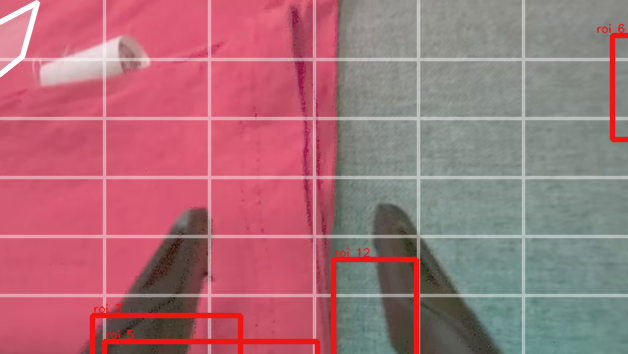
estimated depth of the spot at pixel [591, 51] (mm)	135
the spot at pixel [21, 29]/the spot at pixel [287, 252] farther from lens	spot at pixel [21, 29]
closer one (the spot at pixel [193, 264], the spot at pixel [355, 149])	spot at pixel [193, 264]
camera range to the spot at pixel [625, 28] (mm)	137
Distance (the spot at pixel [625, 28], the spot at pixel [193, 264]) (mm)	131
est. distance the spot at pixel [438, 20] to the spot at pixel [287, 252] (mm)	84
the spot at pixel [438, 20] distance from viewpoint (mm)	146
